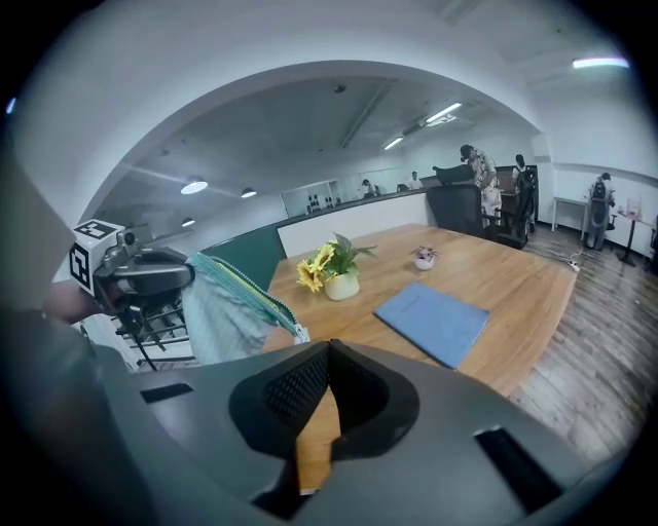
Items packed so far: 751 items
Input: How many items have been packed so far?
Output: 751 items
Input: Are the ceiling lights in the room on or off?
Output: Switched on
Input: In terms of distance to the camera, which is greater: the spot at pixel (x=245, y=174) or the zipper pouch at (x=222, y=313)?
Output: the spot at pixel (x=245, y=174)
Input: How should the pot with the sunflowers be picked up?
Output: Grip the pot, not the flowers
Input: Where along the depth axis is the blue notebook at (x=431, y=321), counting from the camera? Roughly is fine.
Output: 28 centimeters
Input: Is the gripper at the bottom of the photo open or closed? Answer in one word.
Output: Closed
